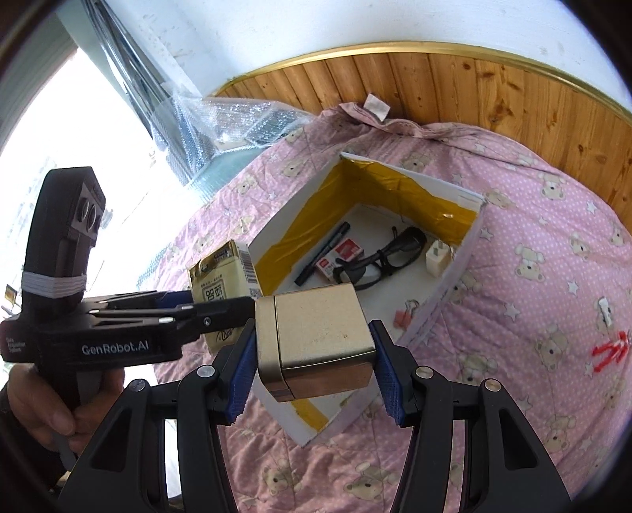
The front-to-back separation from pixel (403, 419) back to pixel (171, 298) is 108 millimetres.
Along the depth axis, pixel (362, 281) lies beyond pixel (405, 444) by 135 millimetres.
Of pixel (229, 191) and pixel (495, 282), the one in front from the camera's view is pixel (495, 282).
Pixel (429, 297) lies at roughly 186 millimetres from the camera.
